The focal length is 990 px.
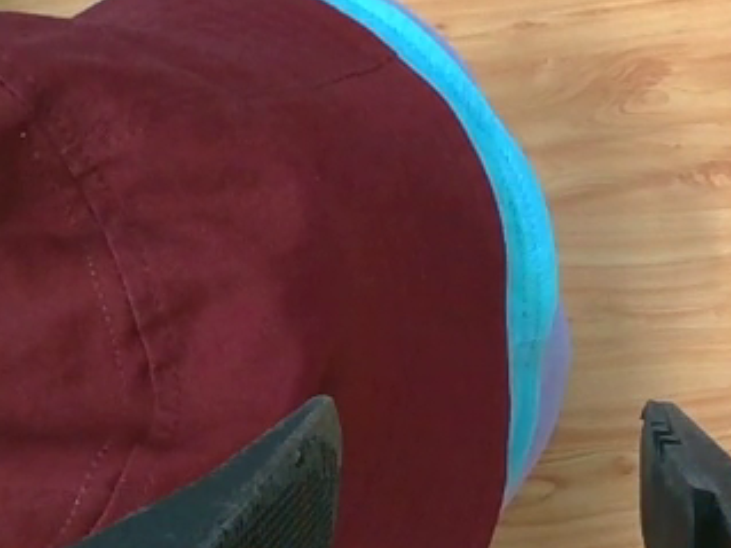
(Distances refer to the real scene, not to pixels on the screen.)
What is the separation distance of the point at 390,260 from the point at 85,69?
0.08 meters

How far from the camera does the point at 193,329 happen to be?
22.0 cm

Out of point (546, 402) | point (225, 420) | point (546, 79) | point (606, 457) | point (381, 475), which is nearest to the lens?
point (225, 420)

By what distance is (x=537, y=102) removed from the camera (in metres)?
0.49

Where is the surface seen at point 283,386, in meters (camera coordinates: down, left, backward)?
(0.025, 0.017, -0.221)

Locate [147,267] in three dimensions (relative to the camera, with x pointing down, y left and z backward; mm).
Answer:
(-1, 45, -220)

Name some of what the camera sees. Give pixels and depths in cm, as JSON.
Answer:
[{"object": "dark red hat", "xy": [49, 283], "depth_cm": 22.1}, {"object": "teal-blue brim", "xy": [521, 267], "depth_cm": 30.1}]

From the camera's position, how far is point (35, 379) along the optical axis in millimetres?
219

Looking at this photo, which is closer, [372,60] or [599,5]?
[372,60]

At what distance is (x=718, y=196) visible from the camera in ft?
1.45

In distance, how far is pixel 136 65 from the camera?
0.23m

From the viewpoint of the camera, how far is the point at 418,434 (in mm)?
255

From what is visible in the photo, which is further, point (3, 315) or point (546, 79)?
point (546, 79)

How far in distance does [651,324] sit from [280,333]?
0.26m

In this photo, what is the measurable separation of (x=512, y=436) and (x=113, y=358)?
0.13m

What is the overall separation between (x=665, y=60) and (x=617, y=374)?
163 mm

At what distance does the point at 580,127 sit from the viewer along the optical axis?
477 millimetres

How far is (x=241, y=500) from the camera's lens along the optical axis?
0.10m
